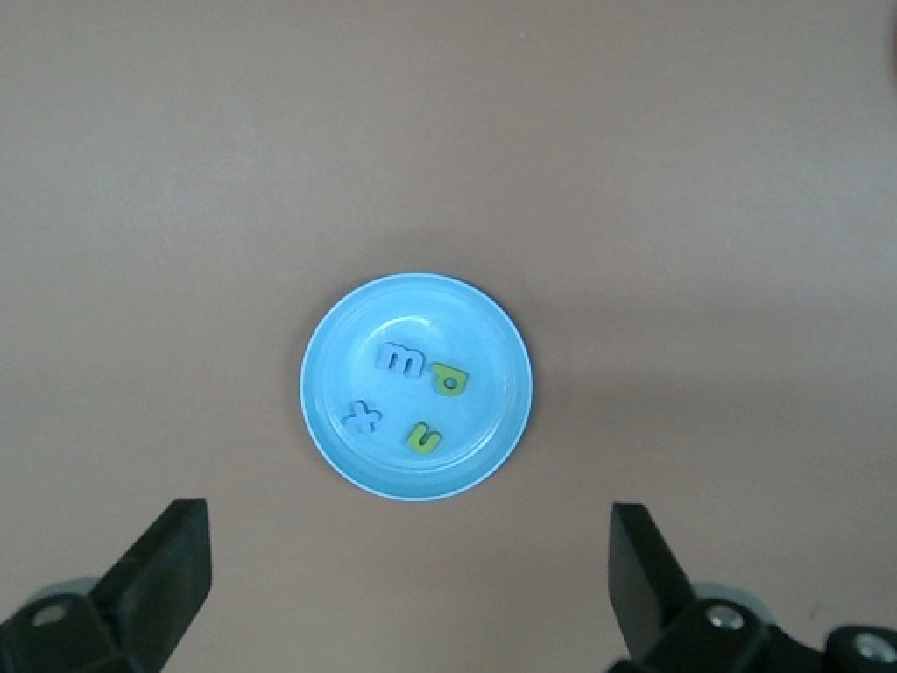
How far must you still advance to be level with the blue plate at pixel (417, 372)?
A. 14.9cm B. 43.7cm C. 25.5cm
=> B
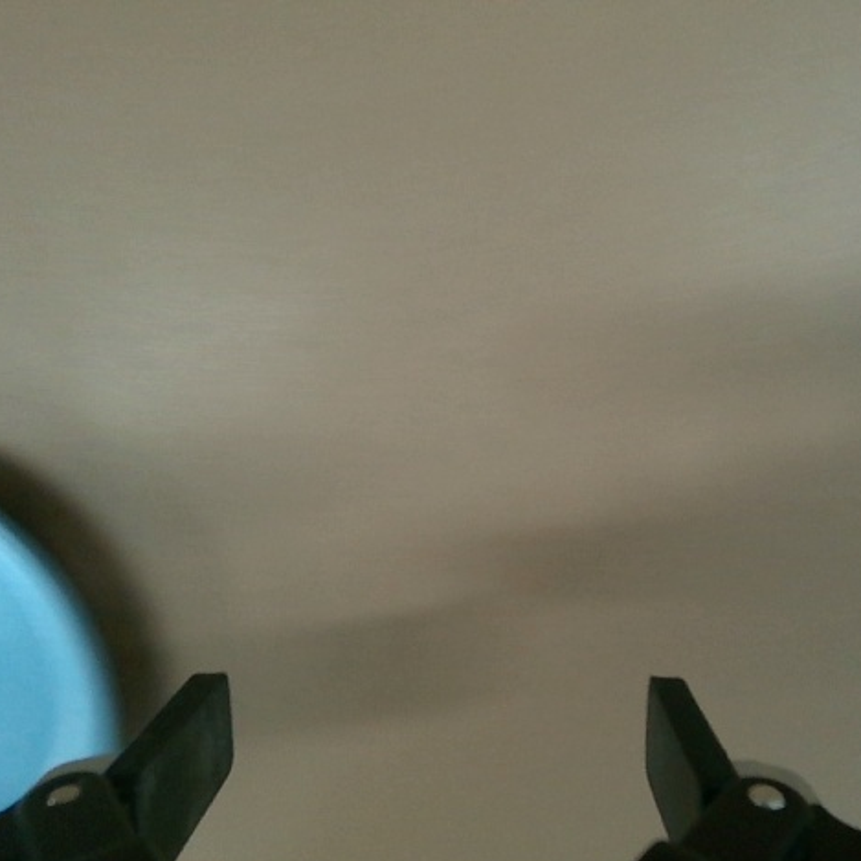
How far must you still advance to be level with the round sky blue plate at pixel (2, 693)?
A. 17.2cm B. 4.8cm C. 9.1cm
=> C
